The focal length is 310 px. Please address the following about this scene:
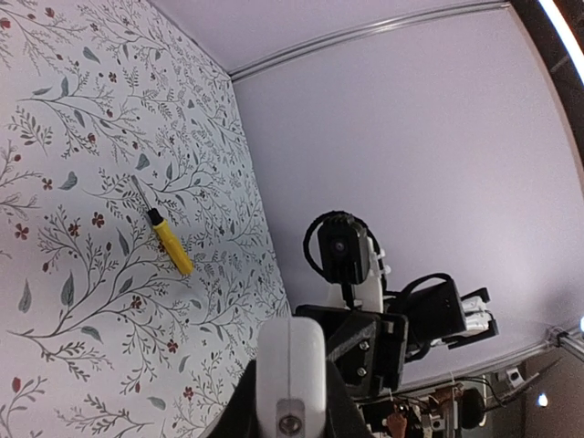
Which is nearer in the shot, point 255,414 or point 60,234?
point 255,414

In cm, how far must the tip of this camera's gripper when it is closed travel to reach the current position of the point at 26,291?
22.2

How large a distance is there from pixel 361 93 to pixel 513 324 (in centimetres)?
78.7

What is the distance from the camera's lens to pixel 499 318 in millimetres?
701

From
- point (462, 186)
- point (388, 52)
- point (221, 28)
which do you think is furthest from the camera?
point (388, 52)

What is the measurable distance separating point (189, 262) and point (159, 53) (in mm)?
370

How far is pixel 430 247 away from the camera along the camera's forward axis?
2.487 ft

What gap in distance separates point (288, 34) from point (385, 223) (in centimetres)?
57.8

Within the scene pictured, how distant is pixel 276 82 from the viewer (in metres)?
0.867

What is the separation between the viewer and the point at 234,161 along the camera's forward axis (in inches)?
27.32

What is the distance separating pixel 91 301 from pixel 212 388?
0.217 metres

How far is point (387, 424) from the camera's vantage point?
3.916ft

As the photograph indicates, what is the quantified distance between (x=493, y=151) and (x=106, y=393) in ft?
3.094

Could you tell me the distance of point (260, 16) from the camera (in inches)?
25.73

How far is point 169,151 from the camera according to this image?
44.3cm

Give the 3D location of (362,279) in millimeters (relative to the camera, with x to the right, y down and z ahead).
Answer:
(57, 50, 235)

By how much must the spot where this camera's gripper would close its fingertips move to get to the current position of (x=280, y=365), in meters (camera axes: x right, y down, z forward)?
(-0.002, -0.018, -0.028)

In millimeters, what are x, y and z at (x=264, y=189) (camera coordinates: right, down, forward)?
(-71, -73, 864)

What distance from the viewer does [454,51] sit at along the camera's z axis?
2.439 feet

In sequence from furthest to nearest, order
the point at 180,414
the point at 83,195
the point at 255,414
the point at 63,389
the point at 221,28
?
the point at 221,28
the point at 180,414
the point at 83,195
the point at 63,389
the point at 255,414

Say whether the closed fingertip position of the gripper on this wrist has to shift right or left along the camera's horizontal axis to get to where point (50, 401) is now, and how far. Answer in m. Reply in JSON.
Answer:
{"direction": "left", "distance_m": 0.184}

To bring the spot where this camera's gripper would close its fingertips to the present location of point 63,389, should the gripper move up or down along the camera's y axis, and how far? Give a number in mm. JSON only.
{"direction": "down", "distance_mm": 88}

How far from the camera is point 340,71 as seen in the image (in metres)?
0.824

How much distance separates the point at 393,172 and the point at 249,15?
540 millimetres

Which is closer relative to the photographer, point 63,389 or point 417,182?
point 63,389

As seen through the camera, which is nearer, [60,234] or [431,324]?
[60,234]

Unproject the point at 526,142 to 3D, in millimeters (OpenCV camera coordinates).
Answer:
(673, -206, 692)
